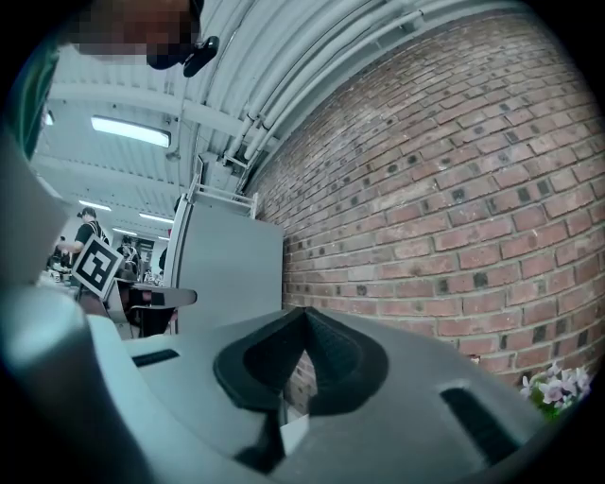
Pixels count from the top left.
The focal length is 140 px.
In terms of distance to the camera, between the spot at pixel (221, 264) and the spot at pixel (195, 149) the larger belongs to the spot at pixel (195, 149).
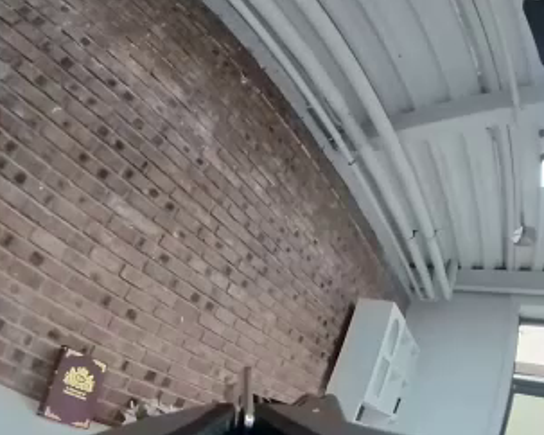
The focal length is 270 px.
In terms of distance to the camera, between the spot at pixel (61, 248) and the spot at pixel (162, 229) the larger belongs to the spot at pixel (162, 229).
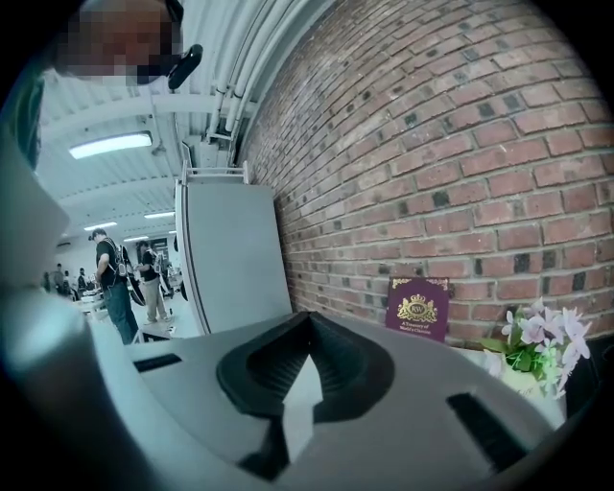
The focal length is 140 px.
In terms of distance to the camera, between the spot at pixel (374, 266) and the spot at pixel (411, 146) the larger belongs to the spot at pixel (374, 266).
